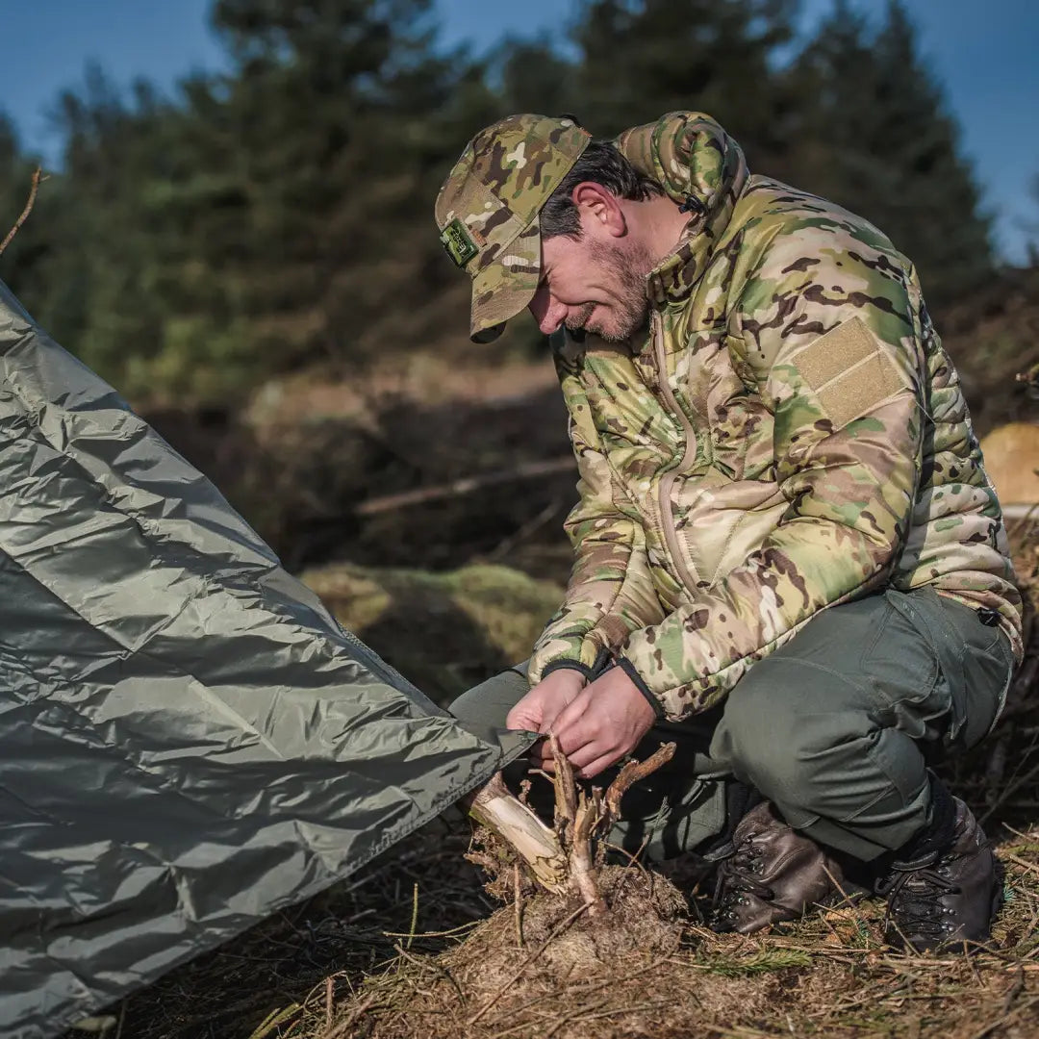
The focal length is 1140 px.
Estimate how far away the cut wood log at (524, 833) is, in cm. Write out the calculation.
Opposite edges: (476, 793), (565, 885)
Real size ≈ 26.6 cm
Apparent size = sqrt((565 - 476)^2 + (885 - 793)^2) = 128 px
Distance from the camera = focal length * real size / apparent size = 1140 * 26.6 / 128 = 236.9 cm
